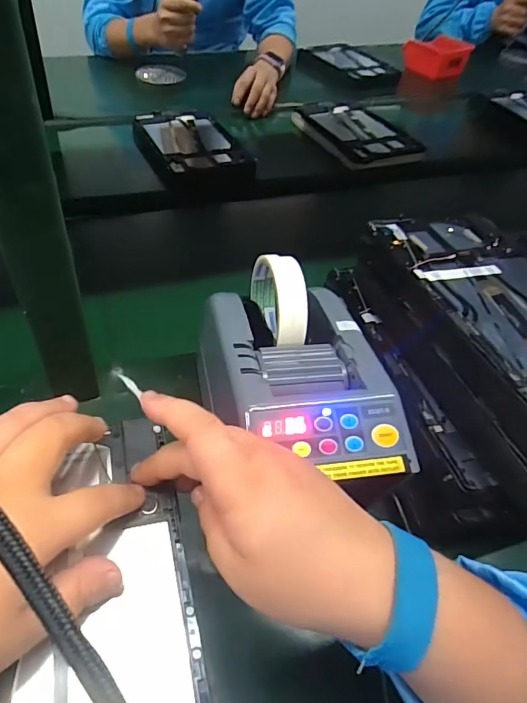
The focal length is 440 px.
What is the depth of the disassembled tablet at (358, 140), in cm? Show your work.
Endpoints: (291, 115), (425, 151)
Real span ≈ 27.5 cm
Span in the image = √((425 − 291)² + (151 − 115)²) = 139 px
Distance = focal length × real span / span in the image = 440 × 27.5 / 139 = 87.1 cm
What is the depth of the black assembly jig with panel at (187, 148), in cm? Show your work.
Endpoints: (141, 153), (249, 151)
Real span ≈ 19.7 cm
Span in the image = √((249 − 141)² + (153 − 151)²) = 108 px
Distance = focal length × real span / span in the image = 440 × 19.7 / 108 = 80.3 cm
